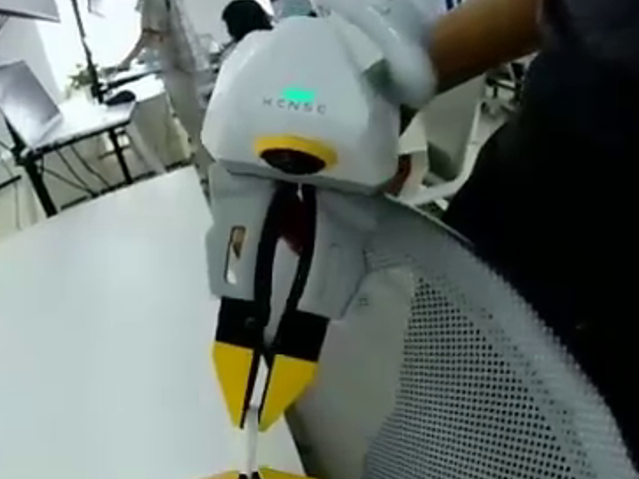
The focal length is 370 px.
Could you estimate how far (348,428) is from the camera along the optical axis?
286mm

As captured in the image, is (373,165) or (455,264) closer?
(373,165)

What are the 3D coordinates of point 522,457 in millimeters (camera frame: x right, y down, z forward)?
(118, 108, 156)

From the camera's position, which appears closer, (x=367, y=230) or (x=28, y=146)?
(x=367, y=230)

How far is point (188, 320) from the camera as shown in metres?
0.383

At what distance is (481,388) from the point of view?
7.51 inches

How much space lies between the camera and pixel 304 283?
173 mm

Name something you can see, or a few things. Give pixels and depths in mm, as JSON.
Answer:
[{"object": "white table", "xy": [4, 404], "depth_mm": 279}]

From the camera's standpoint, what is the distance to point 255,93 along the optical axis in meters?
0.107

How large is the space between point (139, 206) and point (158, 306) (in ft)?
0.994

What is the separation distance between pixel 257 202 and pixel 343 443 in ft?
0.722

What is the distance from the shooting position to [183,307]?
39.8 centimetres

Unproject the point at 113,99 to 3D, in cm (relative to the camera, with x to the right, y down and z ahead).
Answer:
(-54.5, -41.8, 87.6)

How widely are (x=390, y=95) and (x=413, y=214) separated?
4.65 inches

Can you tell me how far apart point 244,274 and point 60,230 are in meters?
0.637

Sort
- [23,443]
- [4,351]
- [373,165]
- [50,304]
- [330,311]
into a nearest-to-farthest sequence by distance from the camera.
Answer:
[373,165] < [330,311] < [23,443] < [4,351] < [50,304]

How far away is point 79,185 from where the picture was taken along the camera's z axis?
2.386 m

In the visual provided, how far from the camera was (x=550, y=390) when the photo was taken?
147mm
